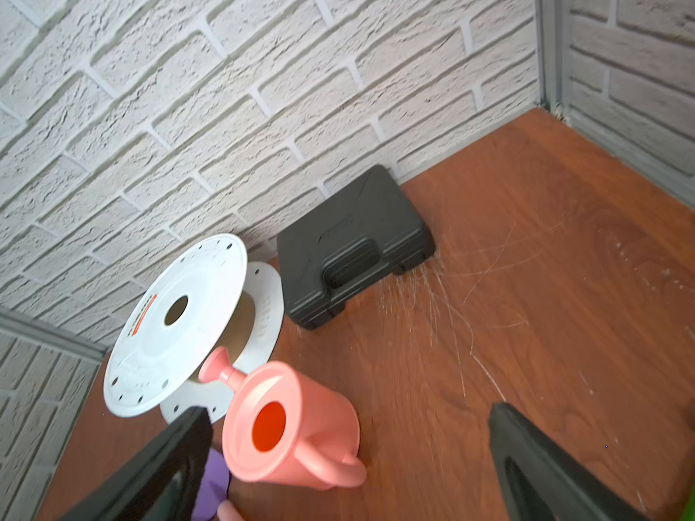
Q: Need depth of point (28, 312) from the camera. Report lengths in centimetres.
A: Roughly 70.6cm.
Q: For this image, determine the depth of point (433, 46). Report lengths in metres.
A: It's about 0.429m away.
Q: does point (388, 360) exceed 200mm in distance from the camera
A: yes
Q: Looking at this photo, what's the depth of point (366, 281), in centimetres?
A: 41.8cm from the camera.
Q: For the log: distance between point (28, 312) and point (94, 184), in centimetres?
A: It's about 44.3cm.
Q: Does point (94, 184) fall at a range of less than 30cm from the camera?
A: no
